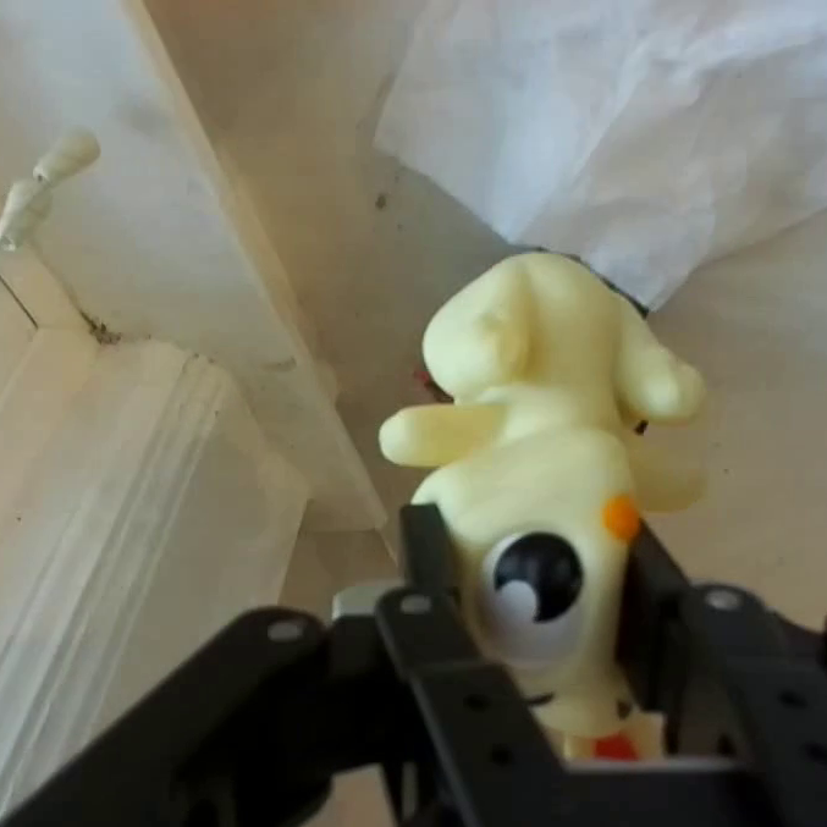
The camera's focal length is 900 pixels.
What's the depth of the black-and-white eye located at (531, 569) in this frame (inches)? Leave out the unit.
5.7
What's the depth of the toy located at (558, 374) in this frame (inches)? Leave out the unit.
6.6
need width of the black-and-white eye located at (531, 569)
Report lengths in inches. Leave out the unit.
0.6
